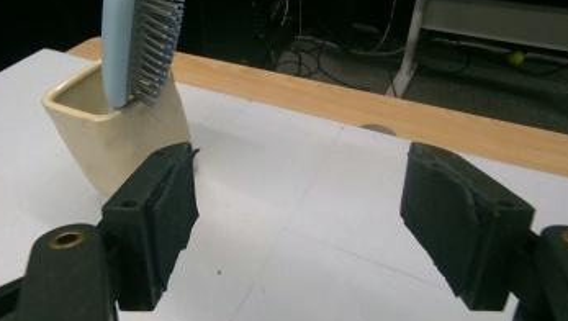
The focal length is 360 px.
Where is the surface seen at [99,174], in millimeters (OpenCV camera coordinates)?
(-152, 11, 286)

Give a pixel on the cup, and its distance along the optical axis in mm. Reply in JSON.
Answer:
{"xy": [108, 138], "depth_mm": 247}

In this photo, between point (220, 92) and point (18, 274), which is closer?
point (18, 274)

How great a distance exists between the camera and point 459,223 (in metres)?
0.080

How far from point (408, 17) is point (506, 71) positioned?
553 mm

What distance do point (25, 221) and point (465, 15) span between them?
5.144 ft

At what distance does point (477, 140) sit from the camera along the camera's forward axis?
390 mm

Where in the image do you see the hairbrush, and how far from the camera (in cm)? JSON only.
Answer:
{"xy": [139, 28], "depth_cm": 20.0}

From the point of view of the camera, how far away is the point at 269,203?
0.315 meters

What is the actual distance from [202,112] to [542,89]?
1.708m

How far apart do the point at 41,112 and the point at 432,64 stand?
1735 mm

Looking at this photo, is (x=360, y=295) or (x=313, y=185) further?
(x=313, y=185)

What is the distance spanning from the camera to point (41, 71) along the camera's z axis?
0.515 m

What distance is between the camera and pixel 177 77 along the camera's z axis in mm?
516

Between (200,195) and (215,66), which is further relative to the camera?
(215,66)

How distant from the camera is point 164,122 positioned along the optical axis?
0.277m

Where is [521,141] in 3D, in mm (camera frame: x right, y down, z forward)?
(252, -20, 386)

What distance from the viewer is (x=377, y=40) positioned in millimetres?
1872

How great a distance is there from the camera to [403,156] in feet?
1.146
